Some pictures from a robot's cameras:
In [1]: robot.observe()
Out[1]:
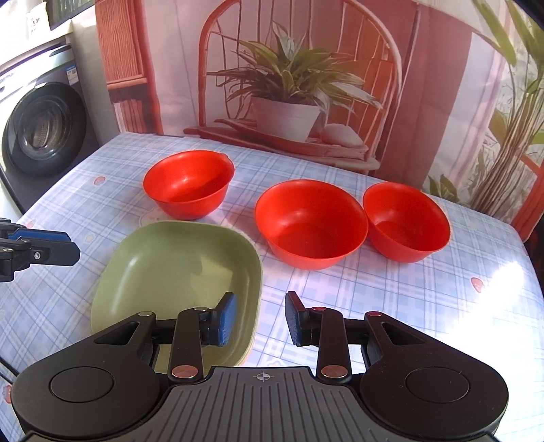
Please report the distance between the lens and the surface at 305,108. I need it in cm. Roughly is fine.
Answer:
Roughly 47 centimeters
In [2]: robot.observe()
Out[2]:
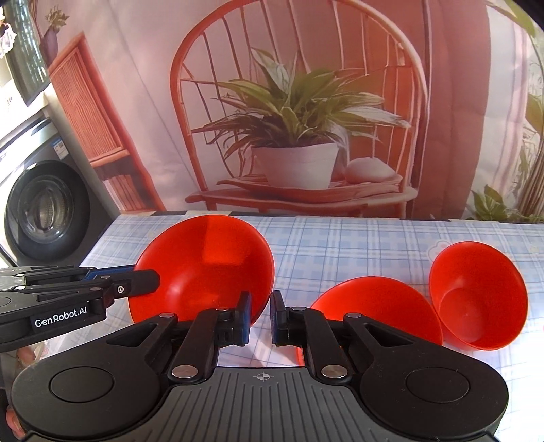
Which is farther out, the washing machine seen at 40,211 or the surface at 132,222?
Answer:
The washing machine seen at 40,211
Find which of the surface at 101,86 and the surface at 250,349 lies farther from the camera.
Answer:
The surface at 101,86
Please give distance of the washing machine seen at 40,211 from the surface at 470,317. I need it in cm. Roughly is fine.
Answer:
Roughly 165 centimeters
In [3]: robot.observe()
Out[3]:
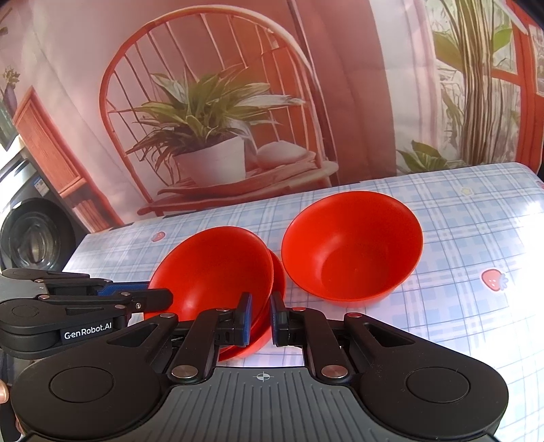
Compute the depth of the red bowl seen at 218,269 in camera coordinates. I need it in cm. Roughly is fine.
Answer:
Roughly 21 centimeters
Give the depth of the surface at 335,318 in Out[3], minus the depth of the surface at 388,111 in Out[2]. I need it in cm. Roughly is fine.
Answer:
-11 centimeters
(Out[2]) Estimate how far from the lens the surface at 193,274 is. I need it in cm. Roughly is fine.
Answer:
Roughly 20 centimeters
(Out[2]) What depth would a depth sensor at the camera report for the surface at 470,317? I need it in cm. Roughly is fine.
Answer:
Roughly 19 centimeters
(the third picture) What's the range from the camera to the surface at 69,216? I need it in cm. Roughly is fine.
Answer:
Roughly 116 centimeters
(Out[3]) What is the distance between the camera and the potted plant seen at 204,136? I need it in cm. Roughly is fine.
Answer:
Roughly 43 centimeters
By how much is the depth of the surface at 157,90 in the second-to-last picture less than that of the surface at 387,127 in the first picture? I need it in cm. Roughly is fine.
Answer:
7 centimeters
